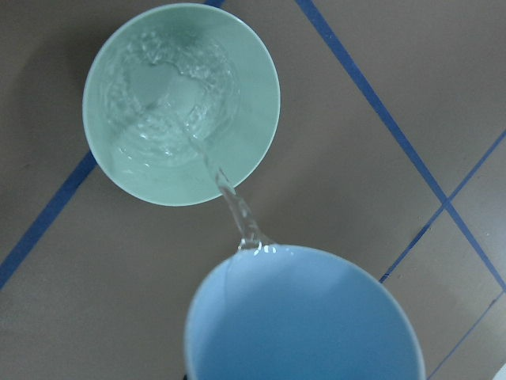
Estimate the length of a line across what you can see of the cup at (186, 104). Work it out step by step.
Actual size ≈ 12.0 cm
Opposite edges: (83, 104), (279, 104)
Size in the image = 279 - 83 = 196 px
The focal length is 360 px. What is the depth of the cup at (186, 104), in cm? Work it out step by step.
Distance = focal length · actual size / size in the image = 360 · 12.0 / 196 = 22.0 cm
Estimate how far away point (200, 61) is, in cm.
24.4
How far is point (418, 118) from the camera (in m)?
0.380
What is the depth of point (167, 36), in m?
0.224
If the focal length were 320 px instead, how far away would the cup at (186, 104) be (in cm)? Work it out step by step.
Distance = focal length · actual size / size in the image = 320 · 12.0 / 196 = 19.6 cm
